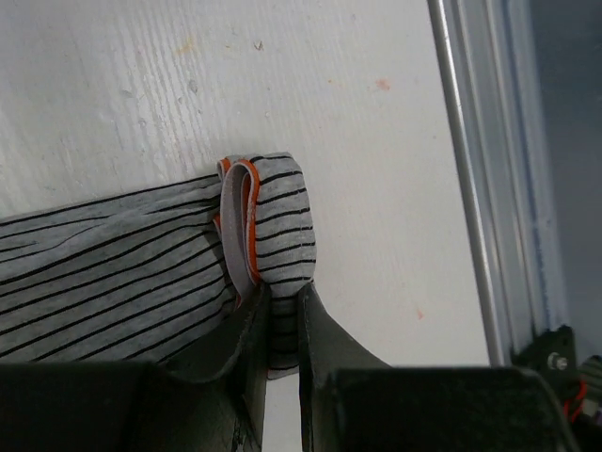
Depth ordering question: the grey black-striped fabric underwear near (114, 273) in front of the surface at (579, 315) relative to the camera? True or false?
true
Camera-to-surface at (39, 56) range? Spell it out.
one hundred sixteen millimetres
Which of these is closer to the viewer: the surface at (68, 22) or the surface at (574, 364)?
the surface at (68, 22)
Report the depth value at the surface at (207, 213). Spell it out.
one hundred forty-one millimetres
